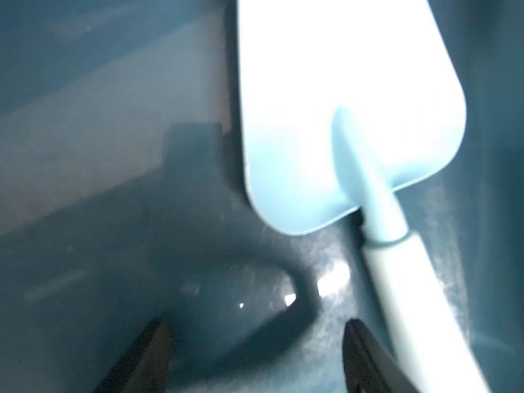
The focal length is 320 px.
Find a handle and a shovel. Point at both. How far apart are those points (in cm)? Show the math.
Handle: at (435, 358), depth ≈ 9.4 cm
Shovel: at (355, 102), depth ≈ 10.1 cm
Gap across the image ≈ 7.4 cm
Depth gap = 10.1 - 9.4 = 0.7 cm
Straight-line distance = √(gap across the image² + depth gap²) = √(7.4² + 0.7²) = 7.4 cm
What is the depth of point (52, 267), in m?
0.093
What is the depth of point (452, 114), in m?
0.104
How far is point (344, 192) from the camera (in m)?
0.102
